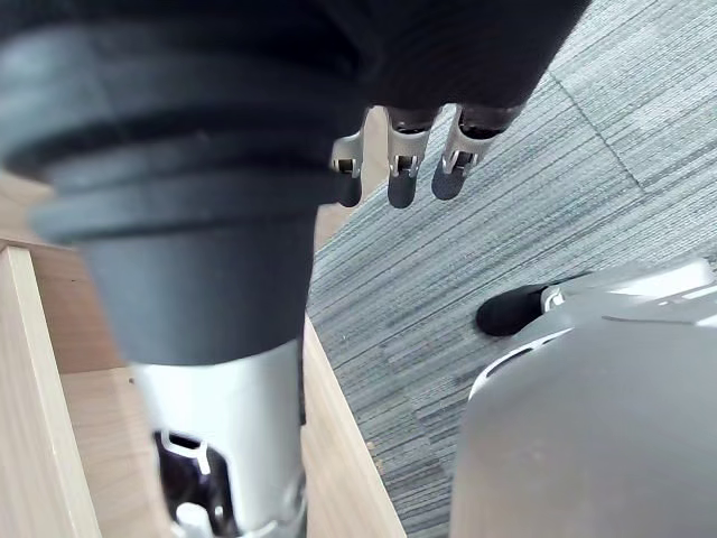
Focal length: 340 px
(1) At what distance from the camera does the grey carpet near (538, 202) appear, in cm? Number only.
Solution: 53.5
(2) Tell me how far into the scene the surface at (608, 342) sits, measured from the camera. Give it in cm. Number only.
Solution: 13.0
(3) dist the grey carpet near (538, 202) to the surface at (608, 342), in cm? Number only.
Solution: 47.7
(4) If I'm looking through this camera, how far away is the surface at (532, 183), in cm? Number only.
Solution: 54.3
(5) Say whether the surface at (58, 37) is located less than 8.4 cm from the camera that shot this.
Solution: Yep
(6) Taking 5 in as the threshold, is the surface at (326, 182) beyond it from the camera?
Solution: Nope
